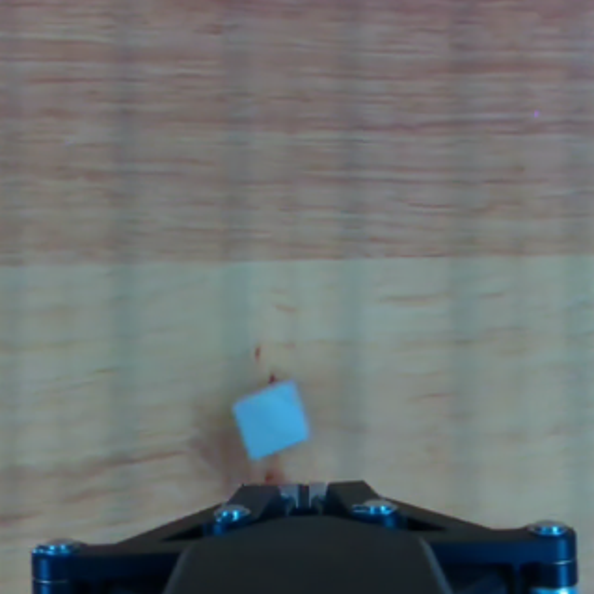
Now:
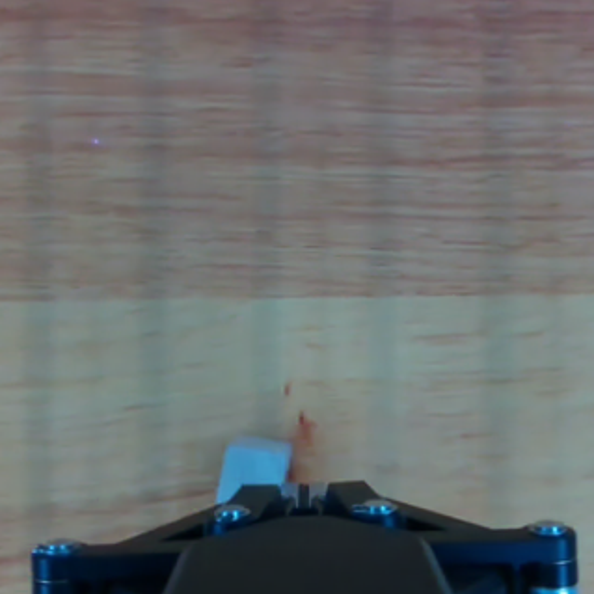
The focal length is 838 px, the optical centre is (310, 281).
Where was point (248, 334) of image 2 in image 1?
[219, 297]
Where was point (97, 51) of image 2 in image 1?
[67, 17]
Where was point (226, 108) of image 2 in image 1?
[195, 74]
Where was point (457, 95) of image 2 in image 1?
[423, 62]
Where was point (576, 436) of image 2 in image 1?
[541, 394]
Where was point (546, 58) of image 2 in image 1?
[509, 25]
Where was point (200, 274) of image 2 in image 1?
[170, 238]
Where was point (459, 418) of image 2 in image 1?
[427, 378]
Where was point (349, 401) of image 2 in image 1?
[319, 362]
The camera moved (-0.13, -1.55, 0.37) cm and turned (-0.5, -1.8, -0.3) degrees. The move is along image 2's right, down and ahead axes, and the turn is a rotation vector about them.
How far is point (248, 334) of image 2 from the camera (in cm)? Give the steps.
Same point in image 1: (219, 297)
Lens distortion: small
With the camera's turn undone = (219, 297) rotated by (0.5, 1.8, 0.3) degrees = (246, 289)
Parallax in y = 289 − 334 = -45 px
Pixels from centre = 289 − 281 = 8 px
Depth = (focal length × move down − pixels from centre × move ahead) / parallax = (838 × (-1.55) − 8 × 0.37) / (-45) = (-1298.9 − 2.96) / (-45) = -1301.86 / (-45) = 28.9 cm
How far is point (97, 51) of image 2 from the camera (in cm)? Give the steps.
Same point in image 1: (67, 17)
Lens distortion: small
With the camera's turn undone = (67, 17) rotated by (0.5, 1.8, 0.3) degrees = (96, 10)
Parallax in y = 10 − 51 = -41 px
Pixels from centre = 10 − 281 = -271 px
Depth = (focal length × move down − pixels from centre × move ahead) / parallax = (838 × (-1.55) − (-271) × 0.37) / (-41) = (-1298.9 − (-100.27)) / (-41) = -1198.63 / (-41) = 29.2 cm
